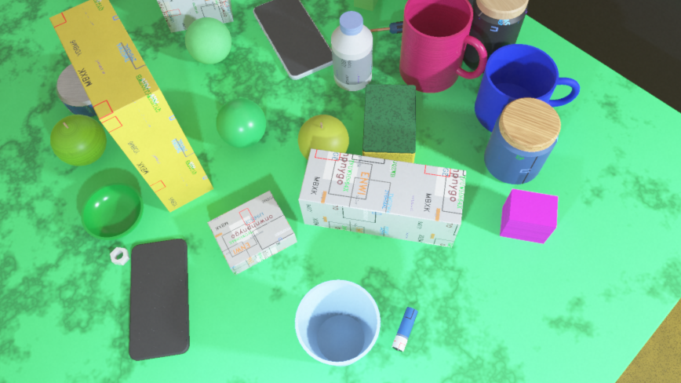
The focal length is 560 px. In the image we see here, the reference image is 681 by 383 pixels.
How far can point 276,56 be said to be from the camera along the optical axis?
33.50 inches

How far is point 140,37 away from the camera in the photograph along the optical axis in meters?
0.878

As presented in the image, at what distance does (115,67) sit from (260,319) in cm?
32.6

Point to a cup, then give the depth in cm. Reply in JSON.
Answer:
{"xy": [337, 322], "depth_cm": 66.7}

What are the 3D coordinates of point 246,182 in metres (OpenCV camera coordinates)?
(-0.126, -0.012, 0.758)

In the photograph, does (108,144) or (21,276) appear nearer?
(21,276)

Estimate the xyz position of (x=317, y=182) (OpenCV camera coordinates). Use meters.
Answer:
(-0.027, -0.011, 0.670)

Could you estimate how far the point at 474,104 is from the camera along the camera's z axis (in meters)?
0.799

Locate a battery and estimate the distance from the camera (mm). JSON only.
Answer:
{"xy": [405, 329], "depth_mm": 650}

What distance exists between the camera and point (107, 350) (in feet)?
2.189

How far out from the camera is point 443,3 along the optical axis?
0.766 meters

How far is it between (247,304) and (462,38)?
1.413 feet

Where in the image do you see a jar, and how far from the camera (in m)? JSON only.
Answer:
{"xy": [495, 22], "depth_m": 0.725}

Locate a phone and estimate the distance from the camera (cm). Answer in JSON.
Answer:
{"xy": [159, 300], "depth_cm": 68.3}

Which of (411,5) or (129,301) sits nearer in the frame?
(129,301)

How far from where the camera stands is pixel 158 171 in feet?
2.164

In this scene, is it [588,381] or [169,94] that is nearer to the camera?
[588,381]

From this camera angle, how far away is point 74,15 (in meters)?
0.604

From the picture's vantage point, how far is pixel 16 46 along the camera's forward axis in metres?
0.879

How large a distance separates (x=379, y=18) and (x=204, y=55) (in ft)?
0.901

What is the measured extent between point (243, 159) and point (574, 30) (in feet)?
2.114
